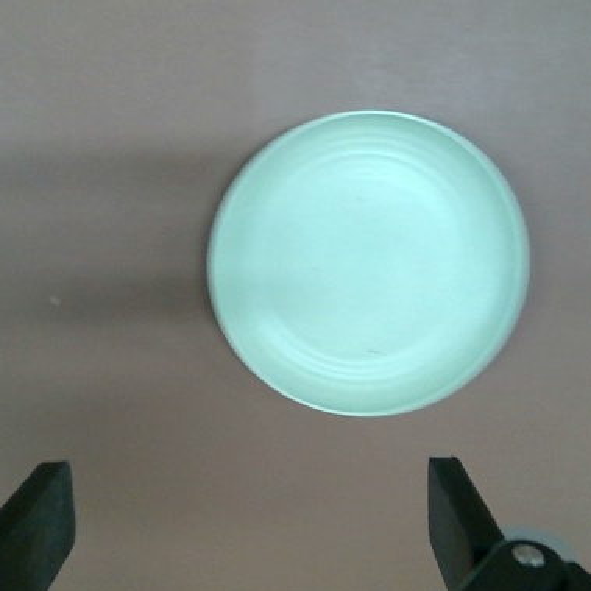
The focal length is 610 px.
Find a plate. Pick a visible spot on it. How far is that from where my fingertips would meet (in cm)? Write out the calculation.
Where the fingertips would meet: pixel (251, 471), depth ≈ 16.4 cm
Plate: pixel (368, 250), depth ≈ 44.6 cm
Forward = object depth - fingertip depth = 44.6 - 16.4 = 28.2 cm
Right of the fingertips ≈ 6.8 cm
Down from the fingertips ≈ -6.1 cm
Straight-line distance = sqrt(forward^2 + right^2 + down^2) = sqrt(28.2^2 + 6.8^2 + (-6.1)^2) = 29.6 cm
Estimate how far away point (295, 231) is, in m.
0.443
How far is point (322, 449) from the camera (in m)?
0.483
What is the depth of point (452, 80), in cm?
42.1
